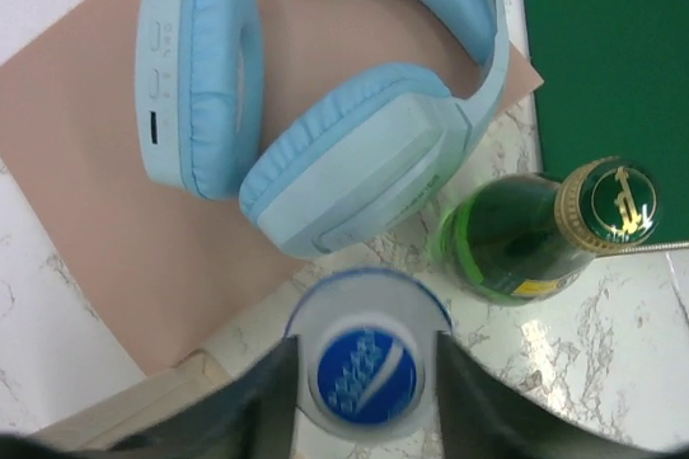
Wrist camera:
In this wrist-cam shot, is the green binder on the left or the right side of the fingers?
Right.
what's the side-to-side gap from the fingers to the green bottle
0.059 meters right.
find the forward offset of the green binder from the fingertips along the gripper's pointing direction
Approximately 0.216 meters.
Would a 0.1 meters advance of the TCP along its approach vector fall short of the green bottle? Answer yes or no.
No.
